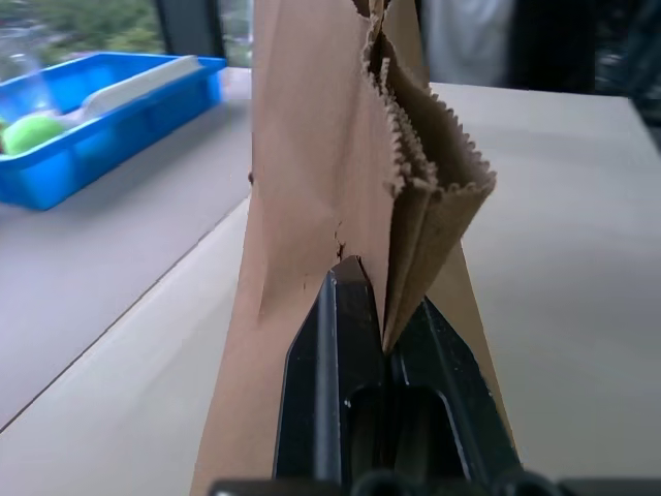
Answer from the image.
Work out how far the spot at pixel (142, 83) is from the camera's viewpoint. (Unit: meters) Answer: 0.462m
How far does the spot at pixel (38, 187) lie from the point of view of this shot (meters)? Answer: 0.359m
Is it the case that the spot at pixel (70, 138) lies farther from the camera than the spot at pixel (179, 135)? Answer: No
I'm checking: the spot at pixel (642, 132) further than 0.3m from the camera? Answer: Yes
What's the range from the camera to the spot at pixel (524, 21) (meters)? Answer: 0.803m
What's the straight distance from the spot at pixel (38, 187) over to the spot at pixel (160, 199) (meters)? Answer: 0.104m
what depth is the spot at pixel (160, 199) at
(Unit: meters) Answer: 0.374m
